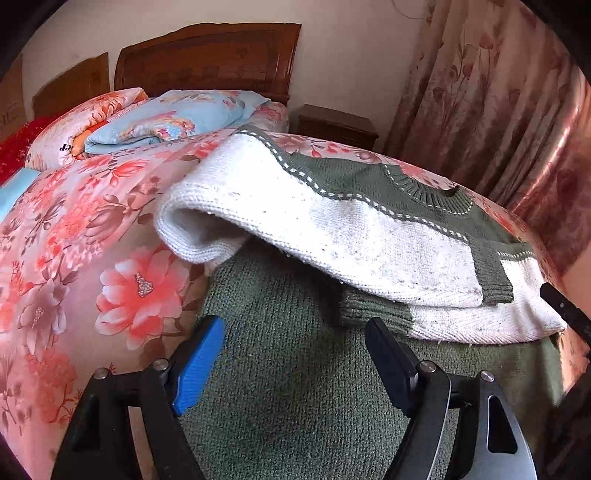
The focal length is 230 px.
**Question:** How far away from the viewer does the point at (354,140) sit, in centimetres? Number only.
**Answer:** 116.2

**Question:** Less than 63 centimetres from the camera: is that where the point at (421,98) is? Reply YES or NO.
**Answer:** NO

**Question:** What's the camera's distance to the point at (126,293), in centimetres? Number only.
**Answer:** 12.7

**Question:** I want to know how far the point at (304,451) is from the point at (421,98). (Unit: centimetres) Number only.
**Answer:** 143.3

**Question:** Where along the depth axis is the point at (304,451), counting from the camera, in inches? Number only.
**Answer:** 3.2

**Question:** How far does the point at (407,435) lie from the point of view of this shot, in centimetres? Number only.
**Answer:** 4.2

